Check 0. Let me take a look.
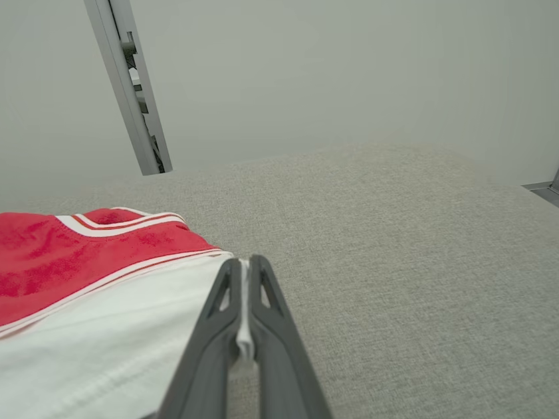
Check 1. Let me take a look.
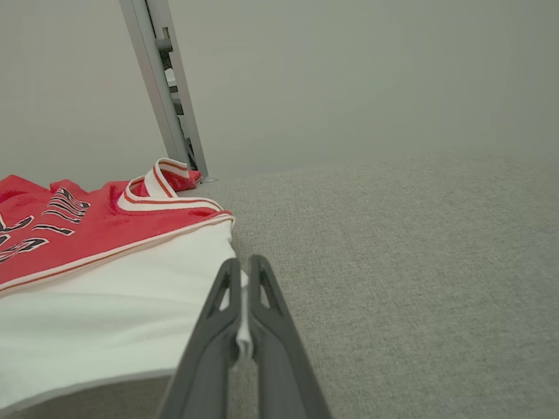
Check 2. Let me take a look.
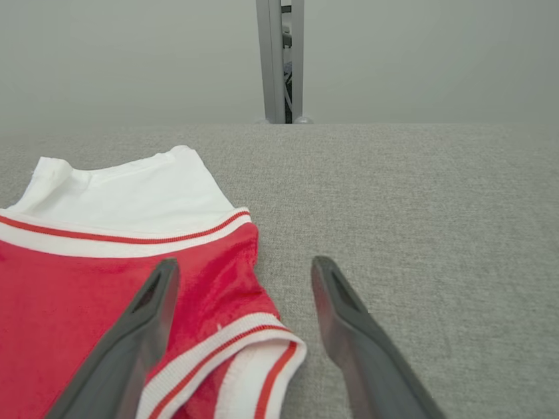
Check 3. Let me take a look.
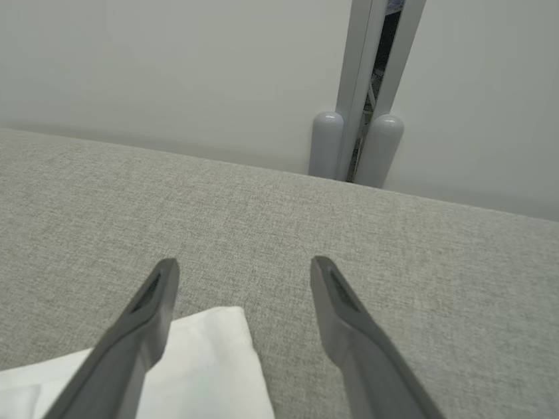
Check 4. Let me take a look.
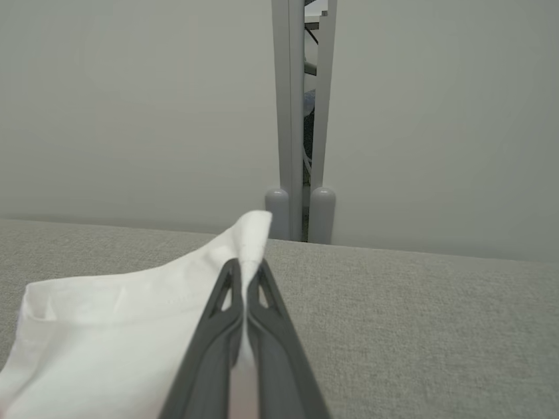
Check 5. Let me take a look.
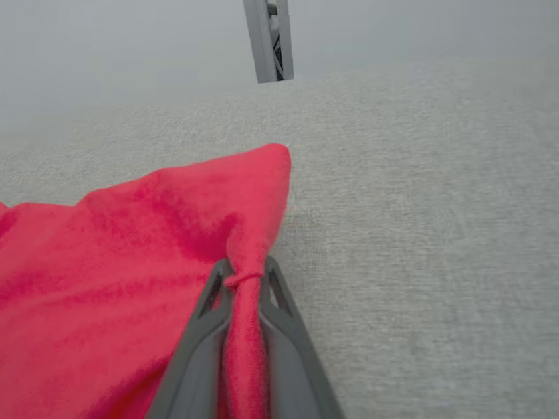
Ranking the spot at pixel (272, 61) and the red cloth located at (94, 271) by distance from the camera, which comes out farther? The spot at pixel (272, 61)
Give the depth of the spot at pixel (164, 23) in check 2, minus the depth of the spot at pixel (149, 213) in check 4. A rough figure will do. -93 mm
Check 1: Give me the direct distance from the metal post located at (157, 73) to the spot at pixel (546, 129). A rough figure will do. 737 mm
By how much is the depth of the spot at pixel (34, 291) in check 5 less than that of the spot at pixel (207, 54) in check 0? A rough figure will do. 477 mm
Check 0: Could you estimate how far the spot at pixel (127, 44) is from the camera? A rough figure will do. 578 mm
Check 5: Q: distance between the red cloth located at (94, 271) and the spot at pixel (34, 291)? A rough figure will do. 27 mm
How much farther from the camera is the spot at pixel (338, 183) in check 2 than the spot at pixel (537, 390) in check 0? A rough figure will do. 60 mm
